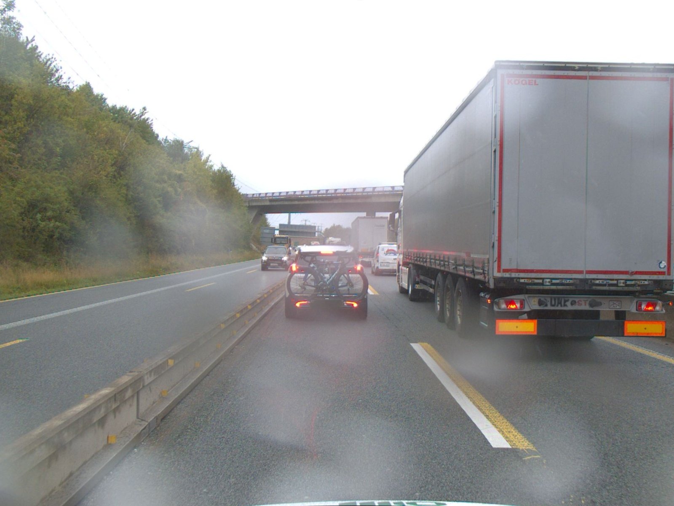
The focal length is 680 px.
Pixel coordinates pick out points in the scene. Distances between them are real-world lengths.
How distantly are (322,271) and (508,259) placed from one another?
5384mm

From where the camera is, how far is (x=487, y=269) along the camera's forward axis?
9.18 m

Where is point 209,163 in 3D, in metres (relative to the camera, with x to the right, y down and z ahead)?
(-14.59, -9.80, 78.69)

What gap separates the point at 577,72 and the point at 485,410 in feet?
15.9

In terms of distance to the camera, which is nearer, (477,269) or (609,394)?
(609,394)

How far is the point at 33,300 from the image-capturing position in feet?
61.6

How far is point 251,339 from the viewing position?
11.4 m

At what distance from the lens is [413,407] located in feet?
21.8

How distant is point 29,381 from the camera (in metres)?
7.68

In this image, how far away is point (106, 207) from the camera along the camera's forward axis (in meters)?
38.2

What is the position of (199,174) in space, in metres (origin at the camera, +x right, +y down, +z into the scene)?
(-15.06, -8.23, 75.07)

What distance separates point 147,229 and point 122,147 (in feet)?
43.5

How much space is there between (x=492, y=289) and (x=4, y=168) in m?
25.4

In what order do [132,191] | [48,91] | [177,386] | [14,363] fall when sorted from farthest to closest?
1. [132,191]
2. [48,91]
3. [14,363]
4. [177,386]

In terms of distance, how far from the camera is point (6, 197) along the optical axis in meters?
24.9

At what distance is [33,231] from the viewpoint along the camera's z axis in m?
30.6

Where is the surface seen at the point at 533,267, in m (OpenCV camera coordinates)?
(2.64, 0.19, 9.04)

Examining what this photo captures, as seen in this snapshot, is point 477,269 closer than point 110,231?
Yes

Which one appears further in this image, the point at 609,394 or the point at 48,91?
the point at 48,91

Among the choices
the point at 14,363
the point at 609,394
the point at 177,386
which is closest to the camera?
the point at 177,386

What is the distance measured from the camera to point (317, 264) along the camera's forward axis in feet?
45.4

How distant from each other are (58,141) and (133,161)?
12.3 metres

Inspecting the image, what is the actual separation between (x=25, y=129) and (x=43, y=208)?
758 cm
